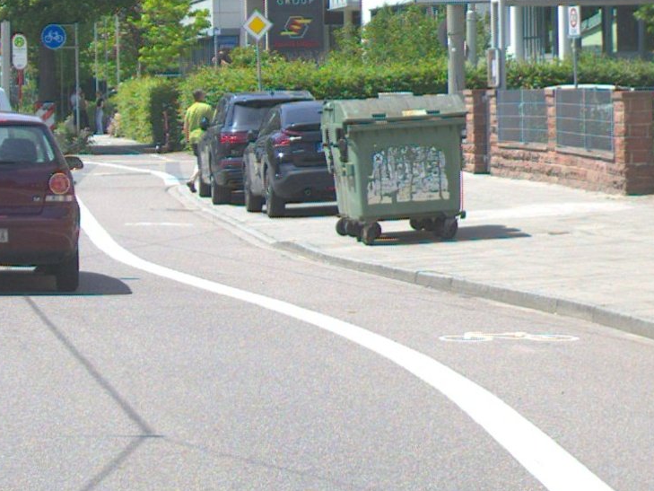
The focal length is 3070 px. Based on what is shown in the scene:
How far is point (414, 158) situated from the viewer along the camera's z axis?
30.8 m

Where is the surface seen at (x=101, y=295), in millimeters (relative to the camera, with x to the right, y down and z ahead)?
(-1728, 386, 23544)

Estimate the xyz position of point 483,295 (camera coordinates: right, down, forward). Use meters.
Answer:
(1.20, 0.39, 23.74)

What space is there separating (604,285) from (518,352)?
5291mm

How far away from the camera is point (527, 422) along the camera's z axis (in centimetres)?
1433

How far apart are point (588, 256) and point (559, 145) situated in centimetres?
2045

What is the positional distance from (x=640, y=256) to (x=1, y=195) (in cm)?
562

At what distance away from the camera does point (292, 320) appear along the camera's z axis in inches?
829

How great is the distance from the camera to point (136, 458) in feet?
41.9

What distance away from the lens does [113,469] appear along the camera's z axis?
12465 millimetres

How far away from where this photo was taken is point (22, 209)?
24.0 metres

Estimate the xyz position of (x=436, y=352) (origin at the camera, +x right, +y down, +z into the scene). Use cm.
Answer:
(64, 62, 1811)

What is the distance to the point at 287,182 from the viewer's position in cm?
4278

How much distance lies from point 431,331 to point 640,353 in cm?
194

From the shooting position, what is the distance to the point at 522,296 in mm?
24029

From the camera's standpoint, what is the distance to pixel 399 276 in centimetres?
2629
